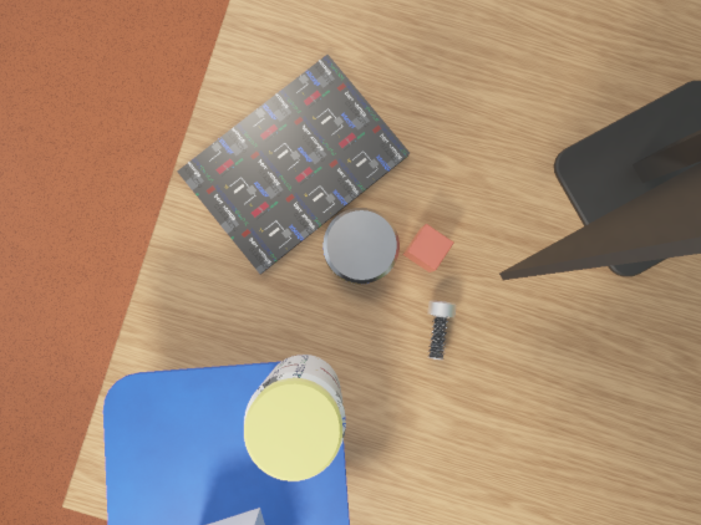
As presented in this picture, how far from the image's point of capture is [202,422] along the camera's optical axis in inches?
17.27

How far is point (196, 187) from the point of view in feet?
1.868

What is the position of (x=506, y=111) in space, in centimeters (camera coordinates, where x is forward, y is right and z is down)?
(60.5, 18.6, -18.1)

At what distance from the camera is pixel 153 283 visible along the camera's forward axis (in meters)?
0.567

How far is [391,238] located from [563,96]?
0.279 metres

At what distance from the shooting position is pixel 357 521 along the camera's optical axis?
0.556m

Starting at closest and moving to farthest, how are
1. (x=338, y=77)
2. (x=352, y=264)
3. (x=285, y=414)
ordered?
(x=285, y=414) → (x=352, y=264) → (x=338, y=77)

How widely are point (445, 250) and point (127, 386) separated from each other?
13.66 inches

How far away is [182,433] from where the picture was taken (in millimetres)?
437

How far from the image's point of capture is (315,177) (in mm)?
577

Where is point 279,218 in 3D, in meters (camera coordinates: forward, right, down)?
(0.571, -0.082, -0.051)

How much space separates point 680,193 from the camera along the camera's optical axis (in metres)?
0.383

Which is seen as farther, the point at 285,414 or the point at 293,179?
the point at 293,179

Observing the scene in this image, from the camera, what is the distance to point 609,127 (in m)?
0.599

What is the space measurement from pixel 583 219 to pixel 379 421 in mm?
334

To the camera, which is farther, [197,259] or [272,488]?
[197,259]

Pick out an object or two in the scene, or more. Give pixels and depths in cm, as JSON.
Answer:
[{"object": "block", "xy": [428, 248], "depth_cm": 54.8}, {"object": "jar", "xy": [295, 419], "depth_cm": 30.5}, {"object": "can", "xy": [361, 245], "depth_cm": 54.7}, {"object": "book", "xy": [293, 163], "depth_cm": 57.7}]

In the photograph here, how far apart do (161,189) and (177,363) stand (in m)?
1.048
